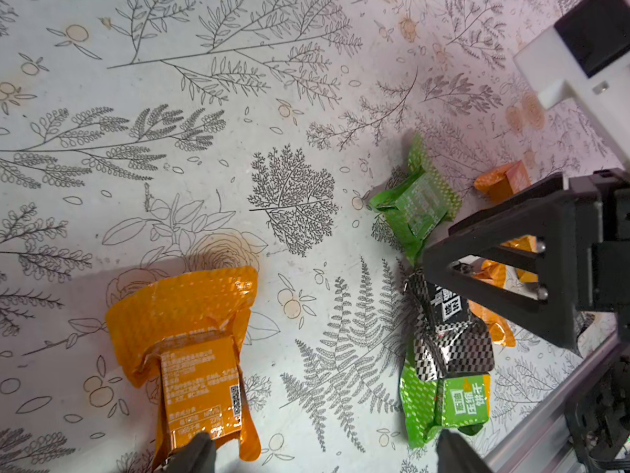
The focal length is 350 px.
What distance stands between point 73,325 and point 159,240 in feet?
0.157

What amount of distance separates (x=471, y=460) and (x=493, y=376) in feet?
0.720

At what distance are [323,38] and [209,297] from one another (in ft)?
0.582

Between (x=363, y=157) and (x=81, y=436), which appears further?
(x=363, y=157)

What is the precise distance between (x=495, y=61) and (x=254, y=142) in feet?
0.873

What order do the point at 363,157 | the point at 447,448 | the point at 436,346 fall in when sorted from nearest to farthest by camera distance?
the point at 447,448
the point at 436,346
the point at 363,157

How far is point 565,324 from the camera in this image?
156 millimetres

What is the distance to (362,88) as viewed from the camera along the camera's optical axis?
249 mm

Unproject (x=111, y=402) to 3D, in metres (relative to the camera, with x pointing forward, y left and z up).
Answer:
(0.156, 0.088, -0.067)

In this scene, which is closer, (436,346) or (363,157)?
(436,346)

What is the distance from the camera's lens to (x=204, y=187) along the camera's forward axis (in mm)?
189

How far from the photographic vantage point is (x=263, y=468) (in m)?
0.179

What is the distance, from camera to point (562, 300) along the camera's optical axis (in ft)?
0.505

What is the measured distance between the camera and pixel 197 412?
0.154 m

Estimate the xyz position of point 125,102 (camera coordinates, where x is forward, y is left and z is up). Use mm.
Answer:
(179, 92, 61)

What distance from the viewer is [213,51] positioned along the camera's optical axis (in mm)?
204

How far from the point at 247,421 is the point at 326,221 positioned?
111mm

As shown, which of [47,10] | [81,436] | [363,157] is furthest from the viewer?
[363,157]

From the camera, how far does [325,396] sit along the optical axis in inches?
7.87

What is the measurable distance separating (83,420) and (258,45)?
20.1cm

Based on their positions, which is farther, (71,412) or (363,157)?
(363,157)

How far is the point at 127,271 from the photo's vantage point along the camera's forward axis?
0.167m

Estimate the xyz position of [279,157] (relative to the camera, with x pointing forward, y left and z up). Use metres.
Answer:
(0.211, 0.021, 0.043)
